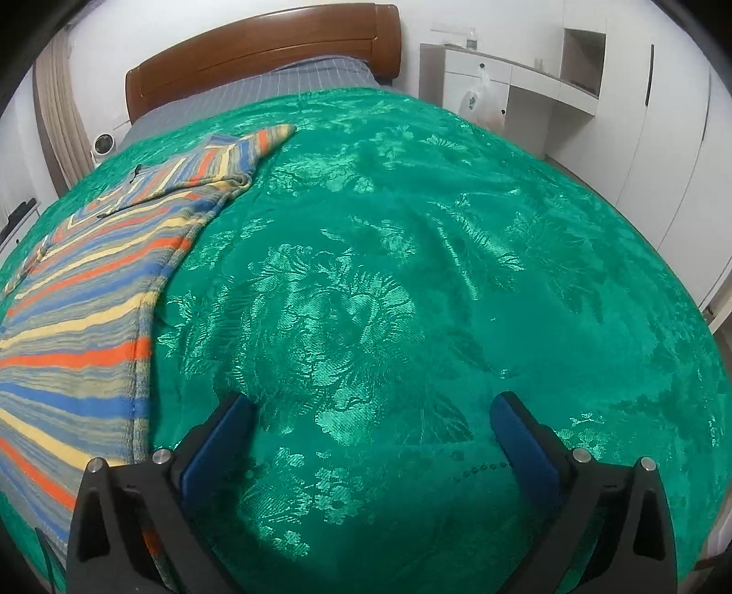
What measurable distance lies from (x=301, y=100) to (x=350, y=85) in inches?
19.37

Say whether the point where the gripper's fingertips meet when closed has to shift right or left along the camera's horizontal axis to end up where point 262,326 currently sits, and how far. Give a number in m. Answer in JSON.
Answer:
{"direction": "left", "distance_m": 0.045}

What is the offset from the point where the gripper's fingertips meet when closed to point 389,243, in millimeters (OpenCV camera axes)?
(9, -73, 12)

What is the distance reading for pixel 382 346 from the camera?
0.10m

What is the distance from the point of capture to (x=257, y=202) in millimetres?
185

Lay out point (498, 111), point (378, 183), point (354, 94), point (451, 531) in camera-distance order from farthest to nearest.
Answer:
point (498, 111) > point (354, 94) > point (378, 183) > point (451, 531)

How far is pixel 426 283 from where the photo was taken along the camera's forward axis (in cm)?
12.3

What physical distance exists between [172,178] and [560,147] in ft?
7.65

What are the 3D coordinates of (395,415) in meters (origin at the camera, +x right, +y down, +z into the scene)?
(0.008, 0.032, 0.087)

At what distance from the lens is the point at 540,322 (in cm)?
10.3

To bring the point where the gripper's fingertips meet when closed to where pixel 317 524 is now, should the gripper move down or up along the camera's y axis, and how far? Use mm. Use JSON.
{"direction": "down", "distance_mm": 25}

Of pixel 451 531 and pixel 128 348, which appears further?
pixel 128 348

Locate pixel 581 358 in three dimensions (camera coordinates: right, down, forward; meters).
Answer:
(0.087, 0.018, 0.091)

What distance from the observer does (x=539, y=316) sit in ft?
0.34

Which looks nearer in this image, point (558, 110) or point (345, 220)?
point (345, 220)

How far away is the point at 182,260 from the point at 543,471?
19.3cm

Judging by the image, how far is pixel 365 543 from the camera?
0.197ft

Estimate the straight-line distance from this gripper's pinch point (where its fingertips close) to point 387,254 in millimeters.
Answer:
66

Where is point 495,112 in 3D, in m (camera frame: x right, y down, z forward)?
(0.641, -1.027, 1.055)

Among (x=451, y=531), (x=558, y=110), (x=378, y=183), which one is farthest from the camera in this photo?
(x=558, y=110)

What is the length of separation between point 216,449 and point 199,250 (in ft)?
0.42

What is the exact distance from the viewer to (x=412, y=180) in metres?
0.19

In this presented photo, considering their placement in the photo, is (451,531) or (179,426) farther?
(179,426)

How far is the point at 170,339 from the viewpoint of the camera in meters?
0.10

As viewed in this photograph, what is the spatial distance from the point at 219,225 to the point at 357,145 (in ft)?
0.53

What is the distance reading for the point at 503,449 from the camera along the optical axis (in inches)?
3.00

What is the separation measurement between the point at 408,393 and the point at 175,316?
111 mm
